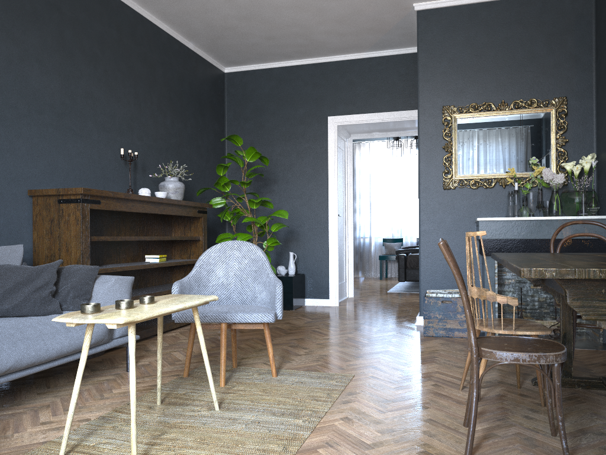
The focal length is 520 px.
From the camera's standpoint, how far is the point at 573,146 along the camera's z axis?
4.55 meters

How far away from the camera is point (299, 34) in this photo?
18.5 ft

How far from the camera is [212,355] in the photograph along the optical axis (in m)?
3.71

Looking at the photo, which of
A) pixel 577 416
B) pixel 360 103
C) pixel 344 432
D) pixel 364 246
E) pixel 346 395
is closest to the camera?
pixel 344 432

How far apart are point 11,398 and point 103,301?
0.69 m

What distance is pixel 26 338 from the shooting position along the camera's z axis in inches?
97.3

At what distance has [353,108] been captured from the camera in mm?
6260

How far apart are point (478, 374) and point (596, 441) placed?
60cm

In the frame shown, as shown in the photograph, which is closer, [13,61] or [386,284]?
[13,61]

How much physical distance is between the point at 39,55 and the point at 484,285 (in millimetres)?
3785

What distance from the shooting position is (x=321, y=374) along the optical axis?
3138 mm

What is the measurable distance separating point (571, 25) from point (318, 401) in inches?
157

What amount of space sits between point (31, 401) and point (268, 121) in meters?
4.60

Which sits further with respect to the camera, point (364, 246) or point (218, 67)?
point (364, 246)

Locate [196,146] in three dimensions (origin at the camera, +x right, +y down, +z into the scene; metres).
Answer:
(-1.21, -1.03, 6.00)

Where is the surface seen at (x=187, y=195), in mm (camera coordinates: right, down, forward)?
(-1269, -448, 5786)

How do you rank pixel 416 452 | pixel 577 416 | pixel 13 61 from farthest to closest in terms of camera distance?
pixel 13 61 → pixel 577 416 → pixel 416 452

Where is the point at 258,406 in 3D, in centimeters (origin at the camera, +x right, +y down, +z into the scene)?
(-22, 83, 257)

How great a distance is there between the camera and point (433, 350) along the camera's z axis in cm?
381

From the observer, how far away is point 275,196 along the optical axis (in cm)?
654

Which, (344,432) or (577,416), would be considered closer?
(344,432)

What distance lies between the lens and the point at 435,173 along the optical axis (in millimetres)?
4883

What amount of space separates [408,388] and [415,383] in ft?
0.40
